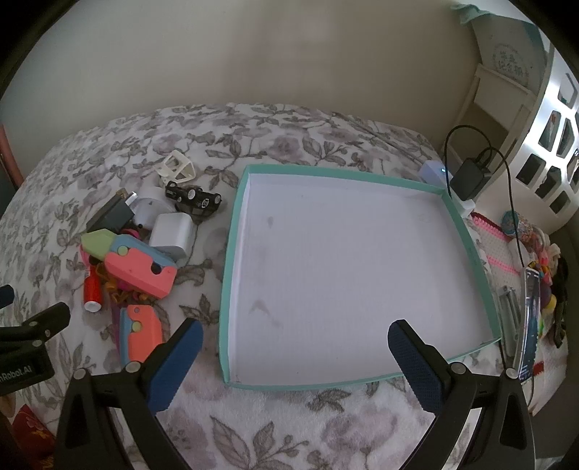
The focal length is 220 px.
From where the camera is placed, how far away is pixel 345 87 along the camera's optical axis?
0.408 m

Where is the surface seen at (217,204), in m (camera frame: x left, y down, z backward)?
(0.086, -0.057, -0.237)

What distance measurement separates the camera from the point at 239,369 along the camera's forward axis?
160 millimetres

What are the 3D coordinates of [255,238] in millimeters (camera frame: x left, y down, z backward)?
(39, -17, -225)

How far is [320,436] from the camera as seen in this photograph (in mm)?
135

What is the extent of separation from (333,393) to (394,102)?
0.599m

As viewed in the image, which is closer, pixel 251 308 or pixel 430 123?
pixel 251 308

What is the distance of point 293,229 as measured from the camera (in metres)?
0.235

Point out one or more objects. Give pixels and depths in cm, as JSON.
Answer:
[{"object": "empty teal-rimmed box", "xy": [229, 260], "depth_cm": 18.2}]

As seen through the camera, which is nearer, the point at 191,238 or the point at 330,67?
the point at 191,238

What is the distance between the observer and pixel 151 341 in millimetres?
144

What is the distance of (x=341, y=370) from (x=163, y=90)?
700 millimetres

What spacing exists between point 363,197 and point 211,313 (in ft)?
0.737

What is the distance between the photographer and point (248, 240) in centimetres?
22.3

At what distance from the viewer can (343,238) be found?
23.5cm

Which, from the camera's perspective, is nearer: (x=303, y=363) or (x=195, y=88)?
(x=303, y=363)

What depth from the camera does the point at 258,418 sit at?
0.462ft

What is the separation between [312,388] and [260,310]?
80mm
